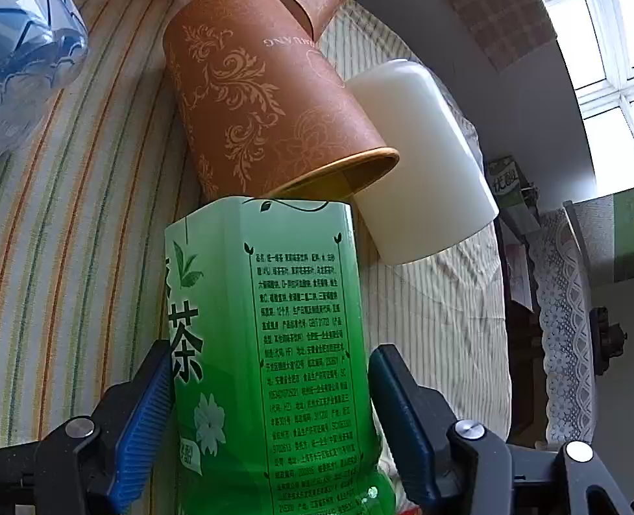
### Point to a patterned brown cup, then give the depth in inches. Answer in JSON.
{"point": [264, 99], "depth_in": 4.4}

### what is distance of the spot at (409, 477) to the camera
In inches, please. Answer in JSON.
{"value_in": 3.1}

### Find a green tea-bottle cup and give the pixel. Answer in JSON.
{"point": [264, 261]}

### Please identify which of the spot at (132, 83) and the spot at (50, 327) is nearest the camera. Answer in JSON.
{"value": "spot at (50, 327)"}

